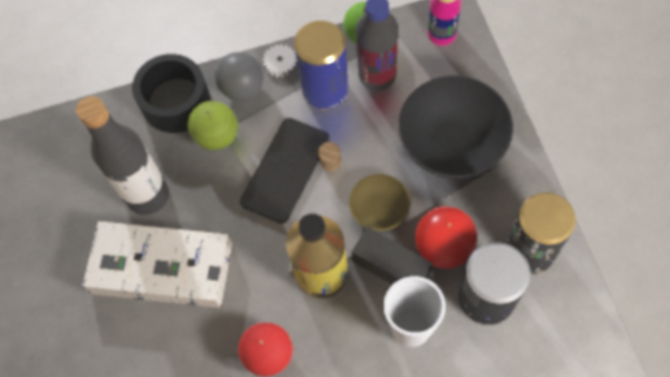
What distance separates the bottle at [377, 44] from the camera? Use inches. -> About 41.7 inches.
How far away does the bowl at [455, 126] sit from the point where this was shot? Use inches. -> The depth is 44.3 inches.
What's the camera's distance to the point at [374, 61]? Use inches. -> 43.0 inches.
